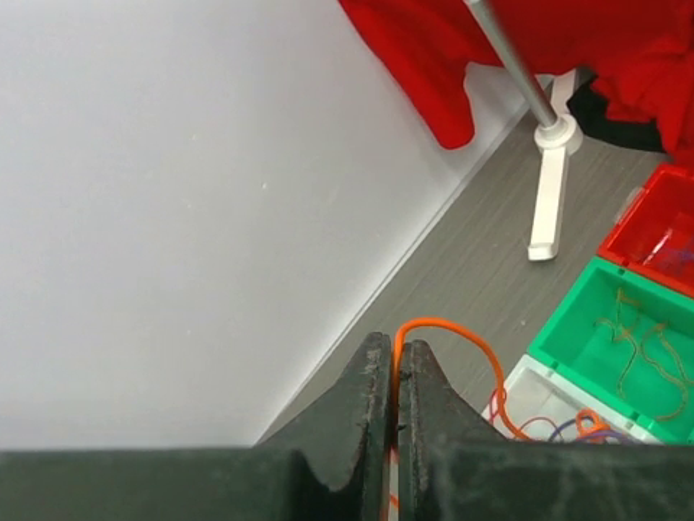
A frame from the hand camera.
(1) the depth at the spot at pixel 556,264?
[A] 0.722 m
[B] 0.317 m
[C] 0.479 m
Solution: A
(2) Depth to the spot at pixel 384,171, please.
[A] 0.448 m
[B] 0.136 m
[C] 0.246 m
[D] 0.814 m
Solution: D
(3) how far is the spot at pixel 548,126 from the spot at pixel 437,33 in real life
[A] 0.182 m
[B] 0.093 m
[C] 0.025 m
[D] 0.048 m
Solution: A
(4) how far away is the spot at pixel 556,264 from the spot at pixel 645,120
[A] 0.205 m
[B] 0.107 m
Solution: A
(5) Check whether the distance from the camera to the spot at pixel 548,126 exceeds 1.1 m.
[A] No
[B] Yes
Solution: A
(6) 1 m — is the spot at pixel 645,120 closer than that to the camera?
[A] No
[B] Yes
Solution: B
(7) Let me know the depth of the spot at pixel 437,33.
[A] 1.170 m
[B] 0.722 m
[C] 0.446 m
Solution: B
